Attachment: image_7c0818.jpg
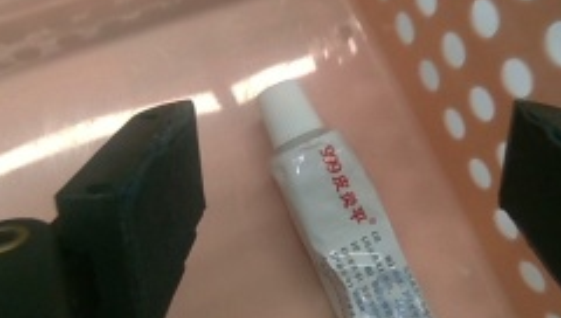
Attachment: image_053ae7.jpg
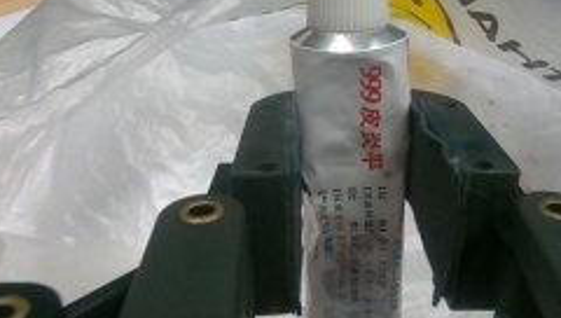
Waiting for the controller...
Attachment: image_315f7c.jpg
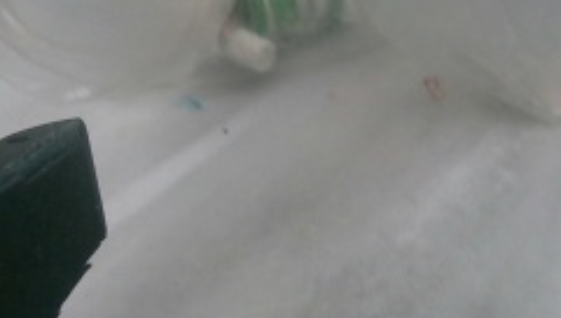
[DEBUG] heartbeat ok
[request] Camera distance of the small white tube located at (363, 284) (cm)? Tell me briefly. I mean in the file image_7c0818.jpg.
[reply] Roughly 12.7 cm.
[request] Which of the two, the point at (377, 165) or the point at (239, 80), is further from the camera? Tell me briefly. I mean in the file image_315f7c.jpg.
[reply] The farther one is the point at (239, 80).
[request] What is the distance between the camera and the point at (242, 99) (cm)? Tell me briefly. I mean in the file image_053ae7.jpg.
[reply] 33.1 cm from the camera.
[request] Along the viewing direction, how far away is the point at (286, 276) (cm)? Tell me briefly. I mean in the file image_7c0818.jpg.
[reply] Depth: 14.3 cm.
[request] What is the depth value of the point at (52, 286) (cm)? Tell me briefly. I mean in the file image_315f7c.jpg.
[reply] Depth: 7.6 cm.
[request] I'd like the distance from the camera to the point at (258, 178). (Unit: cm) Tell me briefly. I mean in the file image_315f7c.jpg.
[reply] 18.9 cm or so.
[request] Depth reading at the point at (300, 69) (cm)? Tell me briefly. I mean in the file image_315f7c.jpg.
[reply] About 22.7 cm from the camera.
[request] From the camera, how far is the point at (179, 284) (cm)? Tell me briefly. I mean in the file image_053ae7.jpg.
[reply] Its depth is about 6.1 cm.
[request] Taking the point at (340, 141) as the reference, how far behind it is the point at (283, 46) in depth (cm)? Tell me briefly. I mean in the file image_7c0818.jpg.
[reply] 2.5 cm more distance.
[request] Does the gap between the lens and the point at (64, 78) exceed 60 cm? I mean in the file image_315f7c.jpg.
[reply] no
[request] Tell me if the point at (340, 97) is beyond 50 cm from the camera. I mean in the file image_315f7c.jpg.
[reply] no
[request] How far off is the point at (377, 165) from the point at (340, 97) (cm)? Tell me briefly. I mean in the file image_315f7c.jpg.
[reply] They're about 3.9 cm apart.
